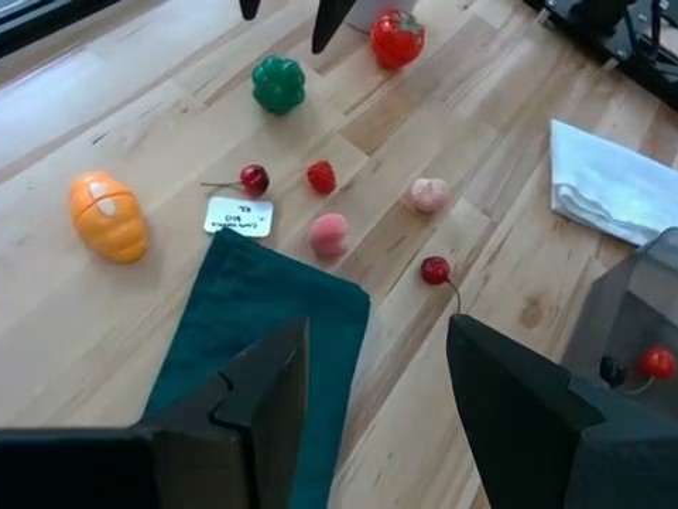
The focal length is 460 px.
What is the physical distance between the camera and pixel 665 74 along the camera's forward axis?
581 mm

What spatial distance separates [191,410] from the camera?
62 millimetres

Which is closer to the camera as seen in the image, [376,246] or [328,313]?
[328,313]

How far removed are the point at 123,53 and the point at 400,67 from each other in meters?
0.265

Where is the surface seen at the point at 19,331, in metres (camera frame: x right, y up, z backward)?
(-0.202, -0.049, -0.288)

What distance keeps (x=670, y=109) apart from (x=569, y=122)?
187 mm

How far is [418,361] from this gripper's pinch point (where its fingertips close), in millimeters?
252

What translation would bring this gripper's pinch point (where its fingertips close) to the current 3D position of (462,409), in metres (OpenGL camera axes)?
(0.014, -0.012, 0.014)

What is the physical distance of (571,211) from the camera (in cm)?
44.8

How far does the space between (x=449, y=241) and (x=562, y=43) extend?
38.4 centimetres

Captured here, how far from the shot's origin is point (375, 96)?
461mm

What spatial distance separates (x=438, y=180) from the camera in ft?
1.310

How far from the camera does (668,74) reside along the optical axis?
58.0 cm

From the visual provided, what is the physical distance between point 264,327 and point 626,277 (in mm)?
293

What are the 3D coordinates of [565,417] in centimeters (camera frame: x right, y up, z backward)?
(3.0, -2.2, -6.1)

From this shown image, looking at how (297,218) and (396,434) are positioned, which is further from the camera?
(297,218)

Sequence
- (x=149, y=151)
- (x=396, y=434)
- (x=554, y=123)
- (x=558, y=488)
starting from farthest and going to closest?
1. (x=554, y=123)
2. (x=149, y=151)
3. (x=396, y=434)
4. (x=558, y=488)

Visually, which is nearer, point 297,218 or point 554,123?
point 297,218

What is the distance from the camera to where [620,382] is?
0.382 metres

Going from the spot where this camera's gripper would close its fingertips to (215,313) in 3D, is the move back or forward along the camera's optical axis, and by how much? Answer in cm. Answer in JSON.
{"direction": "forward", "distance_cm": 20.2}

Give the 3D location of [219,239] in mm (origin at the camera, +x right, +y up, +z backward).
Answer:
(-86, 10, -330)

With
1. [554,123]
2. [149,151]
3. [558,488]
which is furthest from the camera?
[554,123]

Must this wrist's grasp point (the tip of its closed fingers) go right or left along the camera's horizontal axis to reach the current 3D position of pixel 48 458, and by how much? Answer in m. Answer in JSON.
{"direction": "left", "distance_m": 0.034}

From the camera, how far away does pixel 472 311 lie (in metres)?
0.380

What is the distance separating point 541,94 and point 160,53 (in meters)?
0.419

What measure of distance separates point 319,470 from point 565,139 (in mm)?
421

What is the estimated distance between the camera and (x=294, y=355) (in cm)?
8.3
